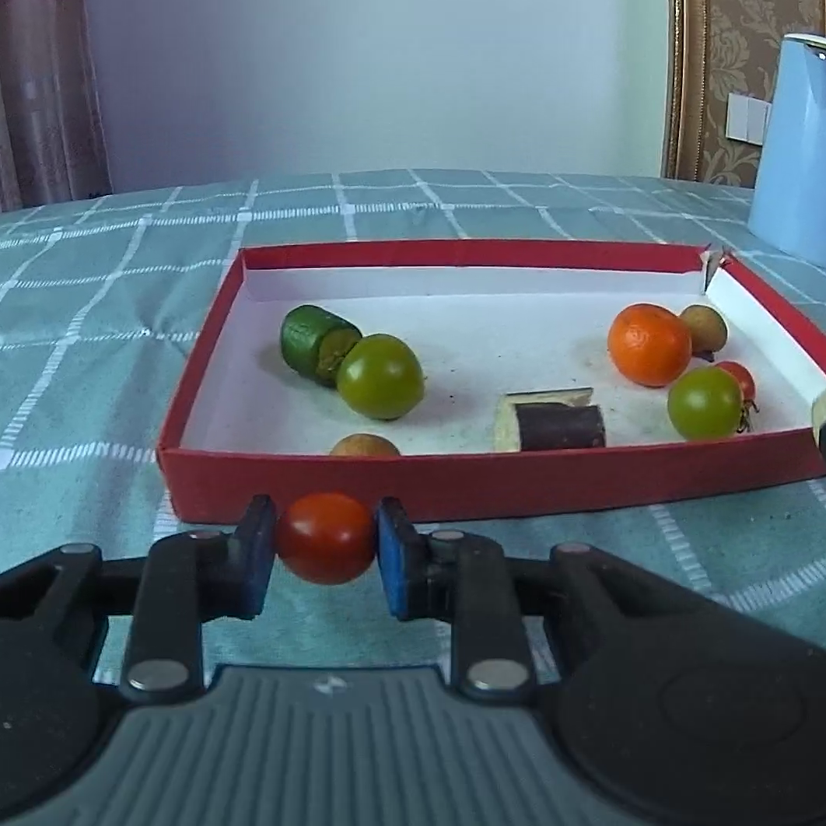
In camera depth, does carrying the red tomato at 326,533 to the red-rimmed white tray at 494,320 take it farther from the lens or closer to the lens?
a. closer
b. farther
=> b
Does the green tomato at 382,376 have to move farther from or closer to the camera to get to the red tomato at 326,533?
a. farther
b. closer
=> b
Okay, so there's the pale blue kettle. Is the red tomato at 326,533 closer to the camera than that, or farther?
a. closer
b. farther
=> a
